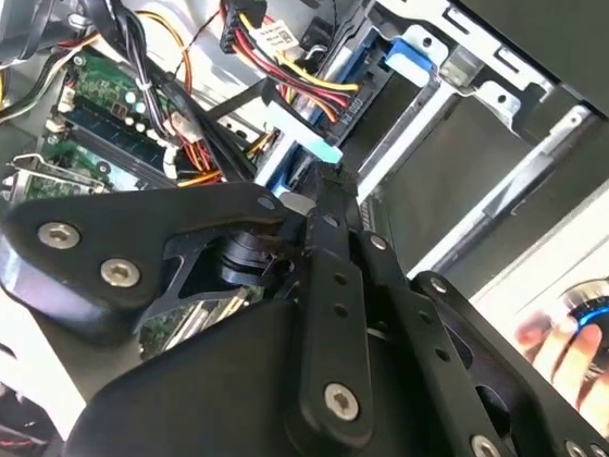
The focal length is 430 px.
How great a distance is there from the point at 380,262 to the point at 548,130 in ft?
0.29

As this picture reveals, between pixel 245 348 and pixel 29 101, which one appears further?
pixel 29 101

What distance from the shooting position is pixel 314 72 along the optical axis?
0.694 ft

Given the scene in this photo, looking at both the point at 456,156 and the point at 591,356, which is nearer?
the point at 456,156

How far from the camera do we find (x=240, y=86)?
0.32 metres

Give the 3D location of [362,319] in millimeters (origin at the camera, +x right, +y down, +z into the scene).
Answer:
(11, 17, 83)

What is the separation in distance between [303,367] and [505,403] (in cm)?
5.7

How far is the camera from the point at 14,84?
32.0 centimetres

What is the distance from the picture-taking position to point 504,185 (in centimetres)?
16.8

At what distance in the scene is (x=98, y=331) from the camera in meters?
0.07

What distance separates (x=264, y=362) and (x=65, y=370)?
0.098ft

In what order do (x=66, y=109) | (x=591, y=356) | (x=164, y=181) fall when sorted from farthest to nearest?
(x=591, y=356)
(x=164, y=181)
(x=66, y=109)

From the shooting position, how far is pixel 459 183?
23.6 cm

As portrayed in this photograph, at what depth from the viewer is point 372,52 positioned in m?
0.16

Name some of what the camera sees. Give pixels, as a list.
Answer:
- flat cable (307, 140)

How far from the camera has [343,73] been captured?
0.556ft

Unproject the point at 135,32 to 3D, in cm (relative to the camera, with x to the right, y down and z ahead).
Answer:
(-9.4, -11.0, 23.5)

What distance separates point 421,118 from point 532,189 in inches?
1.95
